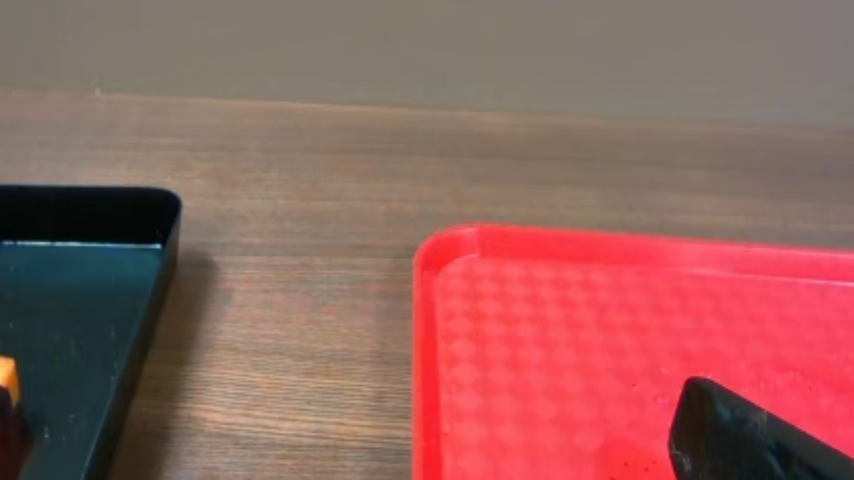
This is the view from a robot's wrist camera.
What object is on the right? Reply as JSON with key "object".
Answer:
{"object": "tray"}
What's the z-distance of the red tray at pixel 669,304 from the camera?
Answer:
~37.8 cm
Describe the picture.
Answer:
A wooden surface holds a dark tray on the left and a bright tray with a checkered texture on the right, with dark gripper-like parts at the lower edges.
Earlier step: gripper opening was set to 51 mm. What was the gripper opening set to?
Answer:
The gripper opening was set to 51 mm.
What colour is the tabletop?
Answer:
Brown
